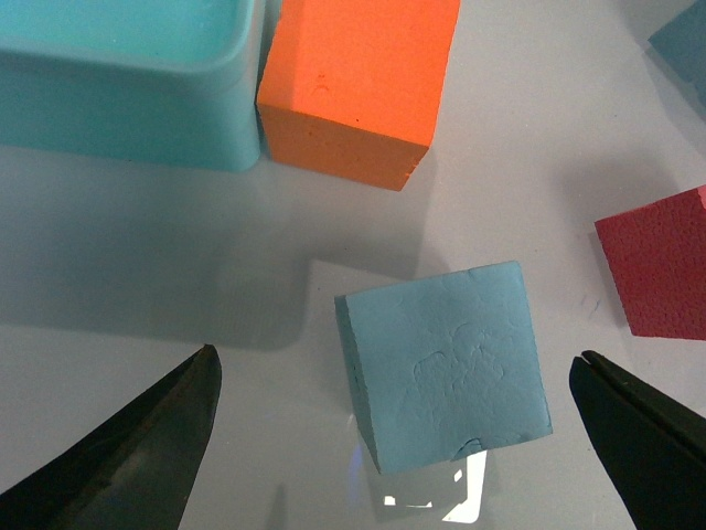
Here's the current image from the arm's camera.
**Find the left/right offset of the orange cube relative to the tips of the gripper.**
10mm to the left

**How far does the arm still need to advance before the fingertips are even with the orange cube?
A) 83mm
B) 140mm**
A) 83mm

